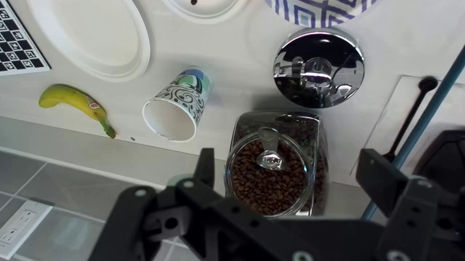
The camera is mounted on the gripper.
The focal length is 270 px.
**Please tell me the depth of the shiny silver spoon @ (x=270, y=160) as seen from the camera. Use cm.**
39.0 centimeters

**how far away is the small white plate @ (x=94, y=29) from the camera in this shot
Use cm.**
46.5 centimeters

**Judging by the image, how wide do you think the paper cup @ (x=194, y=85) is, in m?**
0.074 meters

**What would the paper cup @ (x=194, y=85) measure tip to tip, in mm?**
127 millimeters

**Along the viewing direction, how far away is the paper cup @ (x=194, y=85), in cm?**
42.0 centimeters

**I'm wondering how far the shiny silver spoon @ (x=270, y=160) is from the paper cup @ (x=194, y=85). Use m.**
0.166 meters

